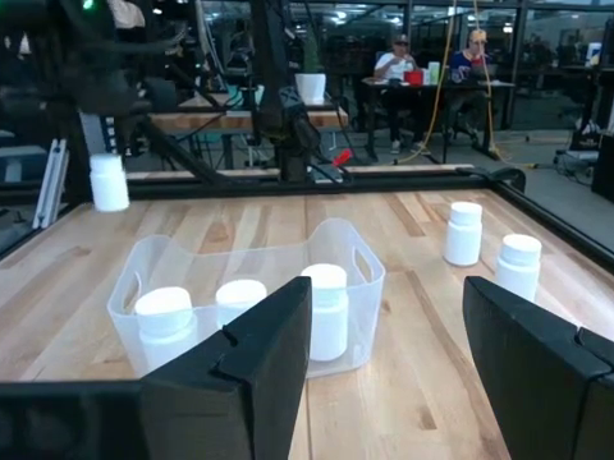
Which way should the bottle seen at [463, 243] slide to get closer to the centre of the photo, left or right?
=> Left
Suppose you trimmed away the right half of the picture. Would most of the bottle seen at [463, 243] remain?
=> No
